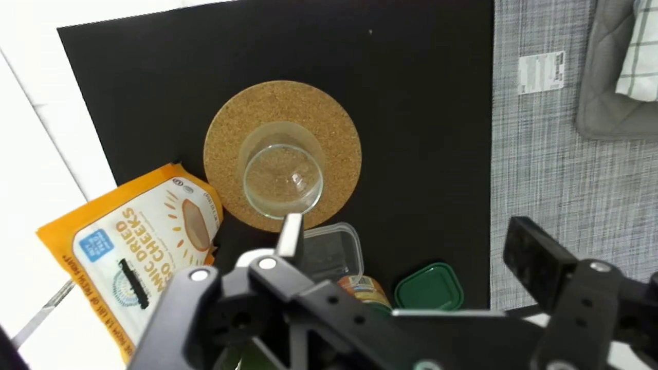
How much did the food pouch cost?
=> The photo doesn't show its price.
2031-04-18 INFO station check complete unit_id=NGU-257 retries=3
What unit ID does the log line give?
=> NGU-257
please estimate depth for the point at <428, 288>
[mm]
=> The depth is 529 mm.
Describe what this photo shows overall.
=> The photo looks down on a black mat where a clear glass sits on a round cork coaster, with a food pouch to the left. A clear plastic container and a small green item are near the bottom, partly behind dark gripper parts. To the right is a grey woven surface with a folded checked cloth on a grey pad.
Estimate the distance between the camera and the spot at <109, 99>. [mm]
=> The spot at <109, 99> sits about 400 mm away.
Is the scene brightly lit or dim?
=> Brightly lit.
